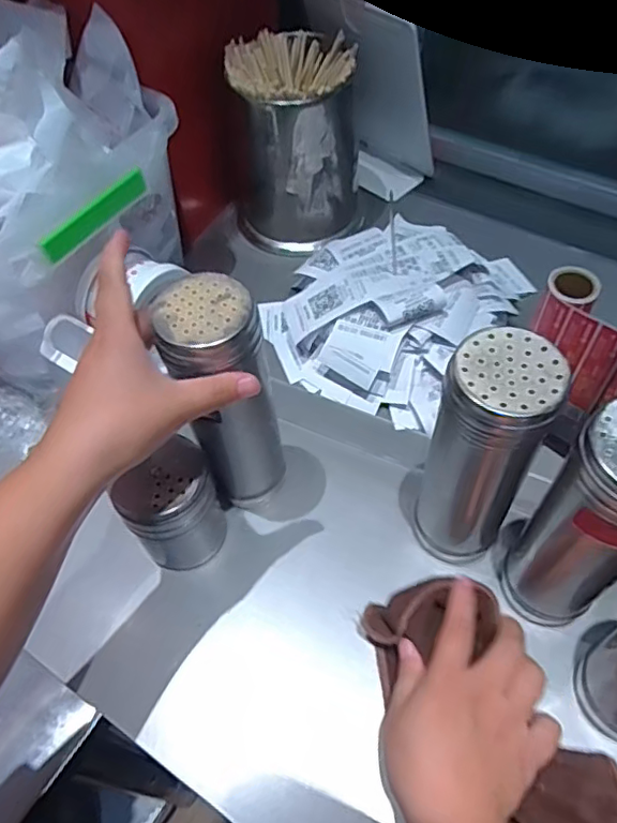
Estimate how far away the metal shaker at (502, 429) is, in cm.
40.2
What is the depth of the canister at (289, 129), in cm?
63.7
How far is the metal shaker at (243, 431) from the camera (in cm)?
42.6
